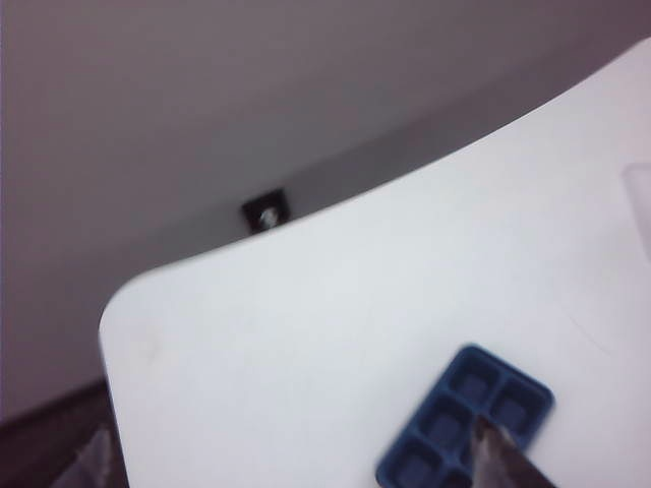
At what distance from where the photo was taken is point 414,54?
2.534 feet

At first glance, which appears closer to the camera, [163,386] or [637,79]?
[163,386]

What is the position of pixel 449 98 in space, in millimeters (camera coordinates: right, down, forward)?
(220, -281, 885)

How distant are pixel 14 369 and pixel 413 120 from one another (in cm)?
93.3

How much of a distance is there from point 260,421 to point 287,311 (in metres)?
0.089

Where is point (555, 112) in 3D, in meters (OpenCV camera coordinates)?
(0.229, -0.138, 0.480)

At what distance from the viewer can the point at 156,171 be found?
28.38 inches

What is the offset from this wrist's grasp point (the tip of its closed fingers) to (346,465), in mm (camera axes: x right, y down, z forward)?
(17, 108, 213)

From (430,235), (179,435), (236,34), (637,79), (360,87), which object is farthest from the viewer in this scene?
(360,87)

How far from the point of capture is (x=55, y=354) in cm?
95.0

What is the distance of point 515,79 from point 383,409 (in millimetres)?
819

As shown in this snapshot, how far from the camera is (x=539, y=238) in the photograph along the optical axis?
39.2cm

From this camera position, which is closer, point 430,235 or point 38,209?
point 430,235

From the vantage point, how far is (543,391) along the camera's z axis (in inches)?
11.79

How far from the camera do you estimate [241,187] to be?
2.703ft

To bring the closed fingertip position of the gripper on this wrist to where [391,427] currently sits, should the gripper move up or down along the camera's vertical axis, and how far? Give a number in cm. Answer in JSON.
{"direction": "down", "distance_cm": 8.7}

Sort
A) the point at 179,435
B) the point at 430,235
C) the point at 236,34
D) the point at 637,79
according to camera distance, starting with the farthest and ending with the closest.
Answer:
the point at 236,34, the point at 637,79, the point at 430,235, the point at 179,435

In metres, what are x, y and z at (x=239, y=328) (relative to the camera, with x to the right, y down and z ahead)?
(-0.078, 0.069, 0.383)

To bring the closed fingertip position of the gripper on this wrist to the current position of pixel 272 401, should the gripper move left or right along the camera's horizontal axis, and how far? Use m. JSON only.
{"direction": "left", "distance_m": 0.036}

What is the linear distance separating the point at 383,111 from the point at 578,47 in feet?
1.461

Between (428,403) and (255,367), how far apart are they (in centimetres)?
13.4

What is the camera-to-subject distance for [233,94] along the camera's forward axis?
68.0cm

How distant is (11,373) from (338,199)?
0.751m

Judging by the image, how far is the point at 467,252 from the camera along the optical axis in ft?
1.295

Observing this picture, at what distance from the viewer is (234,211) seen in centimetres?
86.0

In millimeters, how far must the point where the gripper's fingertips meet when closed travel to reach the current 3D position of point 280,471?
246

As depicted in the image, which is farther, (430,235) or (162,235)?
(162,235)
